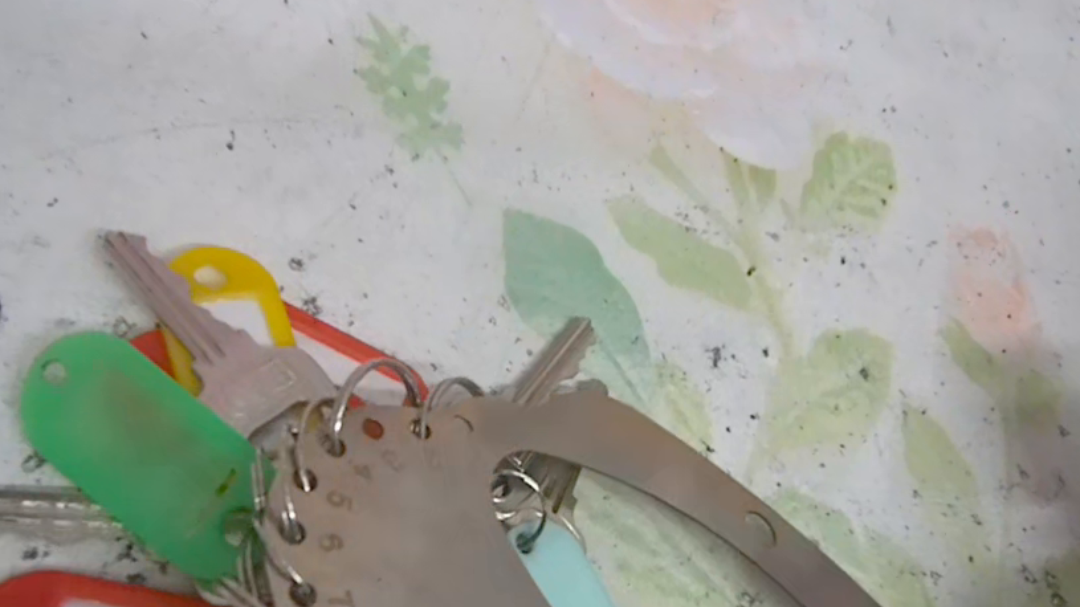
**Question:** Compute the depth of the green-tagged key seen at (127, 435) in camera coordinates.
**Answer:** 0.15 meters

